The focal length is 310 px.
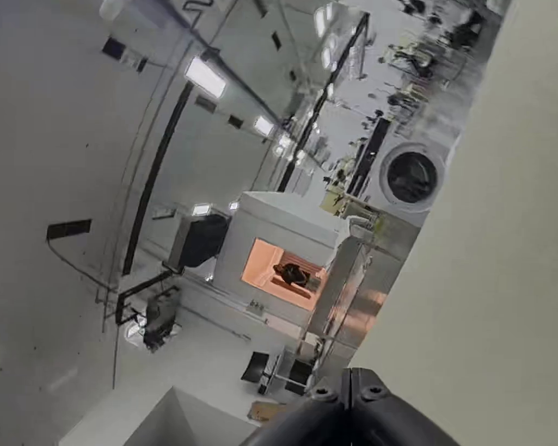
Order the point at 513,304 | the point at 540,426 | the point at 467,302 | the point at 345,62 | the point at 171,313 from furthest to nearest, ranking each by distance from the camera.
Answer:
the point at 345,62 > the point at 171,313 > the point at 467,302 > the point at 513,304 > the point at 540,426

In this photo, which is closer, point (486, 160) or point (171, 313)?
point (486, 160)

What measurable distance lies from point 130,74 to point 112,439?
239.15 inches

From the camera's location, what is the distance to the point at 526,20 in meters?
0.546

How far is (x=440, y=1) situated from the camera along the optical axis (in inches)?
144.63

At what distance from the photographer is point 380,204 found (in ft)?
6.438

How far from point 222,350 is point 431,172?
604.6cm

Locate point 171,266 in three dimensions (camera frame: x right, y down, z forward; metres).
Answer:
(-2.270, 0.864, 6.226)

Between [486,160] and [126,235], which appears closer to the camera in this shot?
[486,160]

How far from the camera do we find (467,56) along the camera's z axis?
3.779 metres

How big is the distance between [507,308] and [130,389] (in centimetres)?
586.1

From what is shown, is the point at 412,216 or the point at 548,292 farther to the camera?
the point at 412,216

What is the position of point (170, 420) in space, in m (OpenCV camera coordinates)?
(-2.338, 3.759, 5.083)

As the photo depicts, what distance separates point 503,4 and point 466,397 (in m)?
4.797

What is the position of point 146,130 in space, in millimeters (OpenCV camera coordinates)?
(-2895, -1960, 6168)

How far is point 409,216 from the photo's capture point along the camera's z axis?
192.7cm

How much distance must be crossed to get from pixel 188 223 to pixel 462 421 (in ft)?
20.090

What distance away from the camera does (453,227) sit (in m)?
0.627

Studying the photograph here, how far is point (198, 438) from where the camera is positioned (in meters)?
4.995

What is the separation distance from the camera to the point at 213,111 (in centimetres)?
831.0

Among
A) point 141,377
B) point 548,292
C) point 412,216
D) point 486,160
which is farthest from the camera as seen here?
point 141,377

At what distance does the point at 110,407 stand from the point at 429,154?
560.4cm

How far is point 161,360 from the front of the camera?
556.6cm
